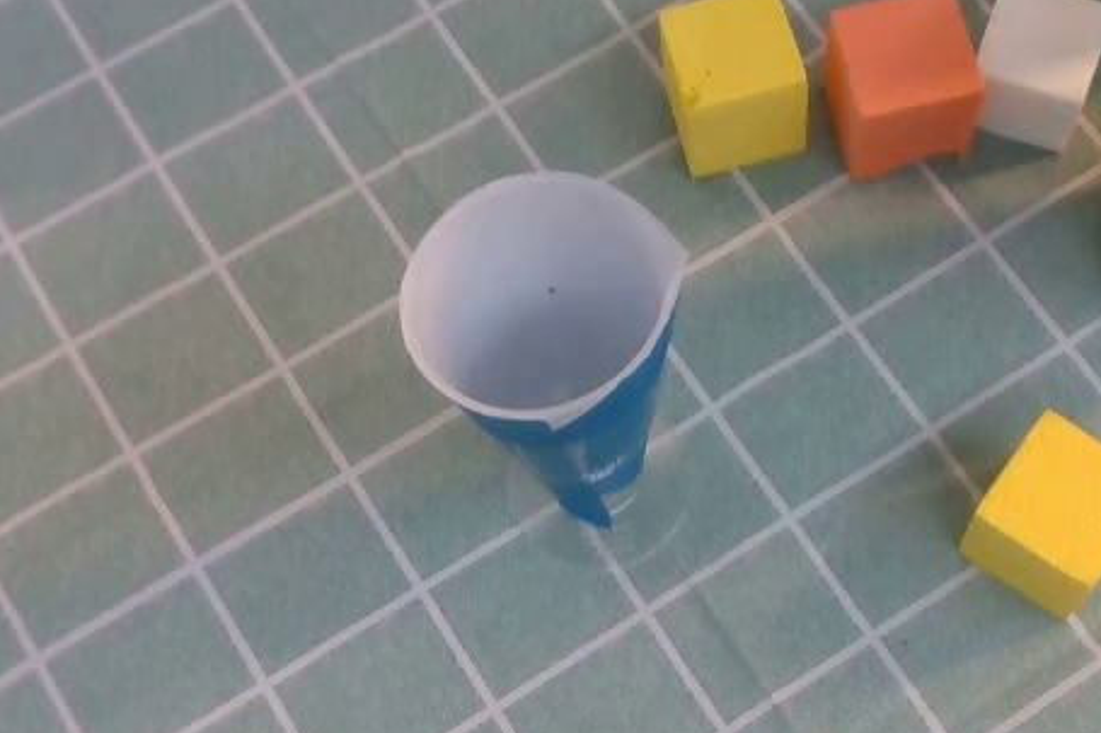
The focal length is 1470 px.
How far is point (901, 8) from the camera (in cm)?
41.5
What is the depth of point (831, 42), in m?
0.42
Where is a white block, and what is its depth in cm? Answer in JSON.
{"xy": [1041, 44], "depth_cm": 42.0}
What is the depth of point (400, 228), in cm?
43.7
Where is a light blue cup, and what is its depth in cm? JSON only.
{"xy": [543, 289], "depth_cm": 33.4}
